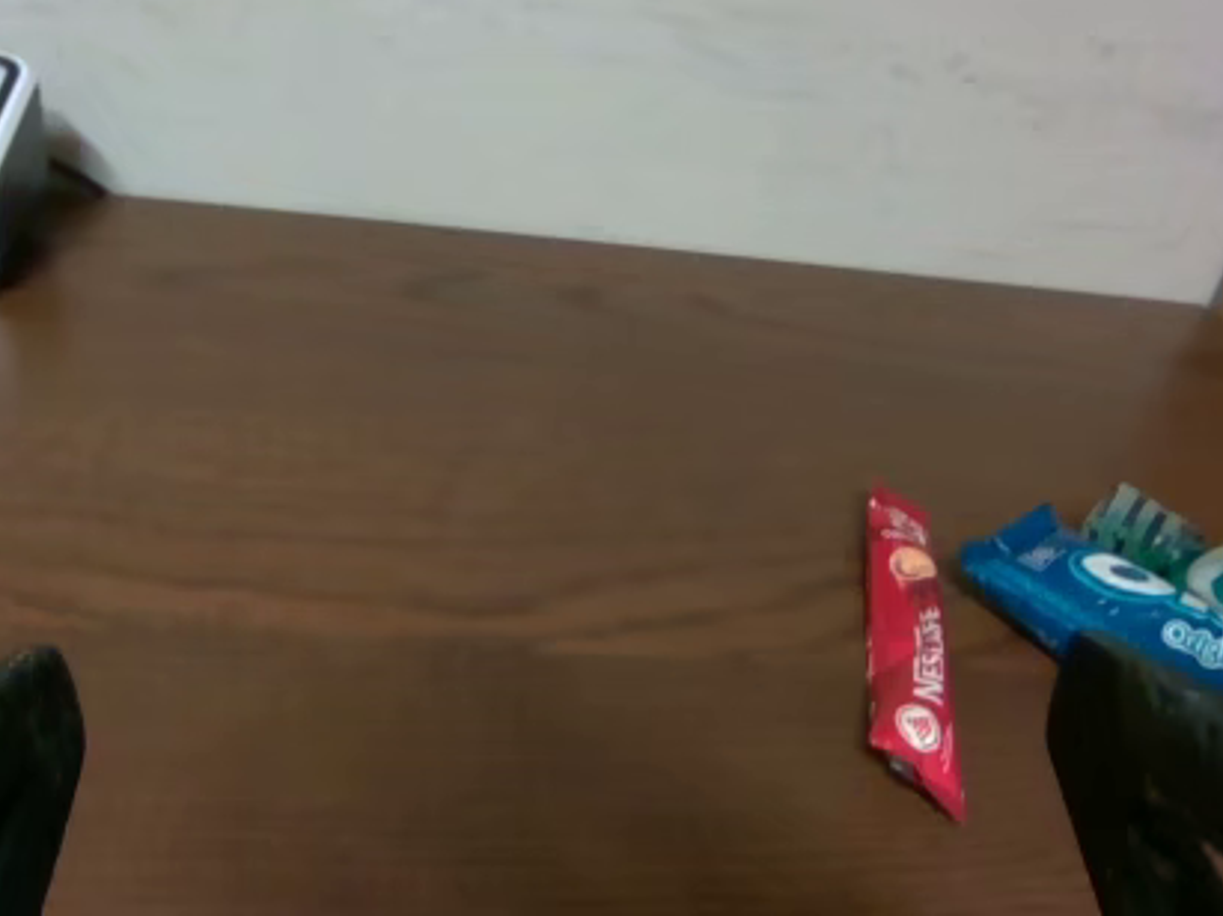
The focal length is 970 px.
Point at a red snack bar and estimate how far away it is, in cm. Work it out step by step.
Position in the image: (909, 694)
Opposite edges: (866, 662), (943, 652)
Size in pixels = sqrt((943 - 866)^2 + (662 - 652)^2) = 78 px
Real size: about 2.6 cm
Depth = focal length * real size / size in pixels = 970 * 2.6 / 78 = 32.3 cm
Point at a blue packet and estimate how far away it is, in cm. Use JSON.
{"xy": [1069, 590], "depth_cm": 35.0}
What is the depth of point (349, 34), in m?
0.544
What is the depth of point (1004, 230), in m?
0.636
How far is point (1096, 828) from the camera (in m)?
0.089
